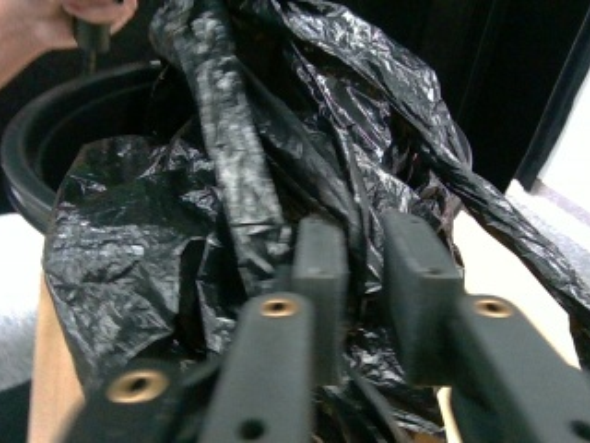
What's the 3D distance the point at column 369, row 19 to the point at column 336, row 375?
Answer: about 147.5 centimetres
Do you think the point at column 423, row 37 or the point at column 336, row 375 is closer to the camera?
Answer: the point at column 336, row 375
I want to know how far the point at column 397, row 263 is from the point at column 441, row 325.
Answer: about 1.7 centimetres
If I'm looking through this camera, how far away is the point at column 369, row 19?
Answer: about 134.3 centimetres
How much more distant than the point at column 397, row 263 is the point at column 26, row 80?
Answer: about 100.7 centimetres
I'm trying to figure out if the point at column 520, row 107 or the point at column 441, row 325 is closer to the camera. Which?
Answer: the point at column 441, row 325
